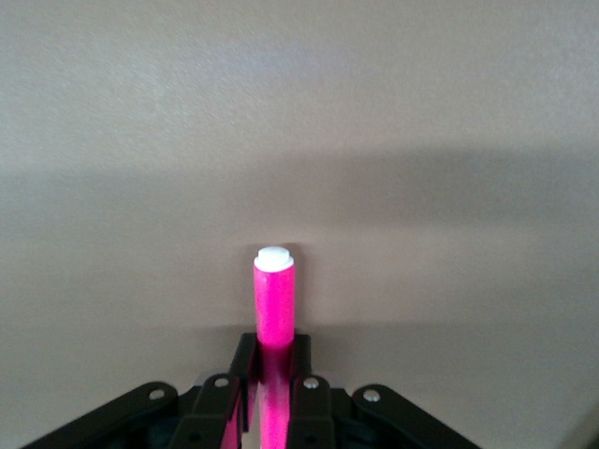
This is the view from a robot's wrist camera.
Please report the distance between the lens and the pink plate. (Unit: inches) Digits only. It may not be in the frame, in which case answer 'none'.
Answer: none
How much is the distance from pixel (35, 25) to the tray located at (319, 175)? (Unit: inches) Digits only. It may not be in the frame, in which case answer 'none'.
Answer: none
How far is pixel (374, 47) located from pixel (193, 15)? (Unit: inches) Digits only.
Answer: 3
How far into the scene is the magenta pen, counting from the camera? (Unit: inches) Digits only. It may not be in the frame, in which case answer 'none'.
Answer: 6
